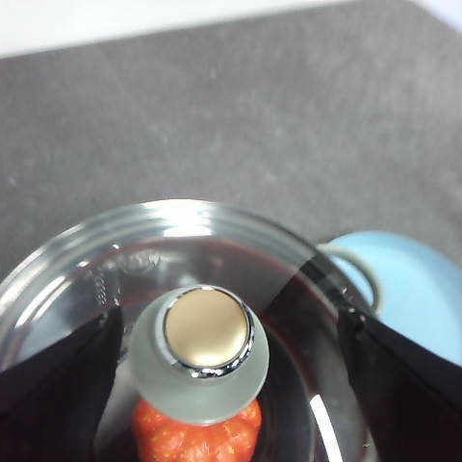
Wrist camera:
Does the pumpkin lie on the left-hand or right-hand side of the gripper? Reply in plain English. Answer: Left!
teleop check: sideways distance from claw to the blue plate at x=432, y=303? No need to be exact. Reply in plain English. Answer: Just about 21 cm right.
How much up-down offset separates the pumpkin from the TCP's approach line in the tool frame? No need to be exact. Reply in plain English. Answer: A correction of 13 cm down.
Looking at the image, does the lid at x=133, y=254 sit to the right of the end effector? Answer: no
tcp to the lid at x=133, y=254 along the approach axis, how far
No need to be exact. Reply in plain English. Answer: Around 18 cm forward.
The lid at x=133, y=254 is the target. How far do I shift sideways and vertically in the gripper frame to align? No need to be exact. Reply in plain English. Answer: Move the gripper 7 cm left and 5 cm down.
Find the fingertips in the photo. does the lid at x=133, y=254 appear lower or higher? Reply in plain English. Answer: In the photo, the lid at x=133, y=254 appears higher than the fingertips.
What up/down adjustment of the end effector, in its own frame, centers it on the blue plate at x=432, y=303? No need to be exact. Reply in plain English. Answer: Shift 16 cm down.
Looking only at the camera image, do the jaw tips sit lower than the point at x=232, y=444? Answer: No.
